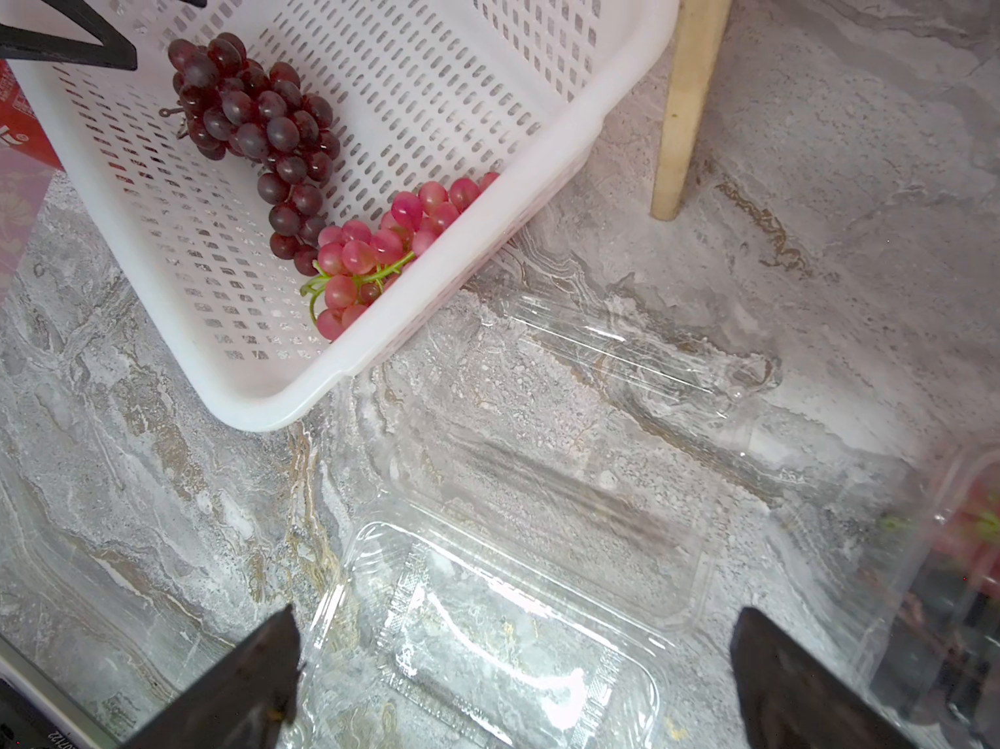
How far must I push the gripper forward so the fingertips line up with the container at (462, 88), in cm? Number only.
29.0
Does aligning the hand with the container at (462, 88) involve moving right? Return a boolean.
False
